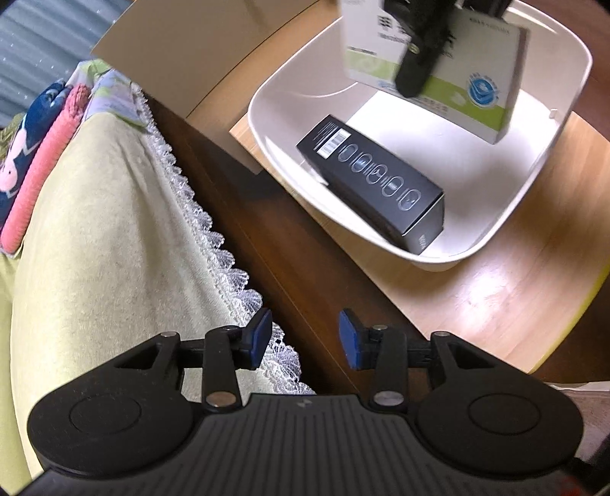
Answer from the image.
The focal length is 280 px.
Query: Judging from the image, how far is the surface at (x=440, y=205) from the surface at (x=465, y=268)?
Result: About 0.078 m
Query: How much distance separates the camera from the surface at (x=440, y=205)?
Result: About 0.186 m
Query: Which one is deeper in the image, the surface at (x=482, y=133) or the surface at (x=465, y=268)?
Result: The surface at (x=465, y=268)
